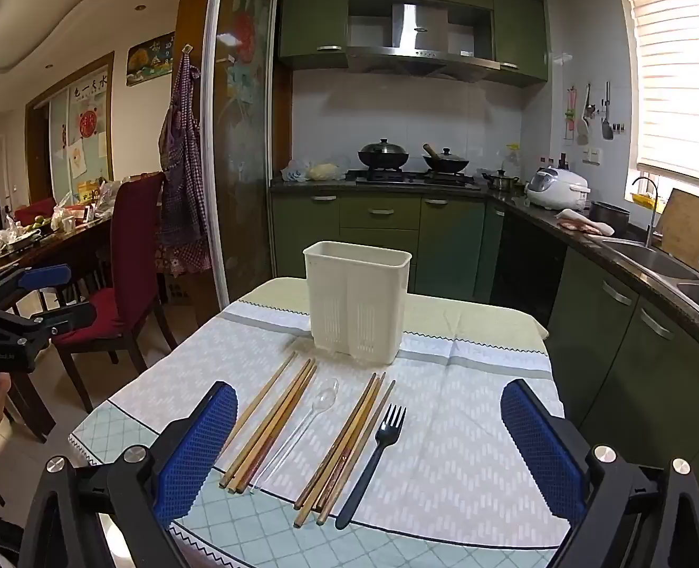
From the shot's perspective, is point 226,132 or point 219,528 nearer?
point 219,528

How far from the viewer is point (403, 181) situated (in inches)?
74.50

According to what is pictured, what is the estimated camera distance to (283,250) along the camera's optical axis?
198.5 cm

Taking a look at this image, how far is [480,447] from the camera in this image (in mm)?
316

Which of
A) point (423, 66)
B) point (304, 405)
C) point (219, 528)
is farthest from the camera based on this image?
point (423, 66)

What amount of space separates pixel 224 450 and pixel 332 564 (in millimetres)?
179

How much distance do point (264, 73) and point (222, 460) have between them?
75.00 inches

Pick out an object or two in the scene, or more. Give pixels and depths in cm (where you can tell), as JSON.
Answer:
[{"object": "cream plastic utensil holder", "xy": [357, 302], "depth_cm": 43.9}, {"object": "clear plastic spoon", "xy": [305, 426]}, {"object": "pale patterned cloth", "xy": [452, 455], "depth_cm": 30.9}, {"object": "red chair", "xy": [125, 276], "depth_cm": 102.5}, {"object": "table", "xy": [474, 487], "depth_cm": 26.8}, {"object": "black fork", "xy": [376, 458], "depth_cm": 31.4}]

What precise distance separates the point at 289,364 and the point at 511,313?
442 mm

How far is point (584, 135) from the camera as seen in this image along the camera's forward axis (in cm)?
138.3

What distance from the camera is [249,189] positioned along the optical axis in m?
1.561

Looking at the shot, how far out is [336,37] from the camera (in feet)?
5.121

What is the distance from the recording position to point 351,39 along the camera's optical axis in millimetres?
1852

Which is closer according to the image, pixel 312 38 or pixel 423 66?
pixel 312 38

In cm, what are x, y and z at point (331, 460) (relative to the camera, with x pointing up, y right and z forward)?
(-18.8, -2.1, 31.0)

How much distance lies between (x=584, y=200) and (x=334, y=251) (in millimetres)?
1489

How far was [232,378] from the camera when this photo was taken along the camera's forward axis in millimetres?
434

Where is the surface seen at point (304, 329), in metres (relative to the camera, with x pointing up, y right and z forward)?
(-0.078, -0.078, 0.559)
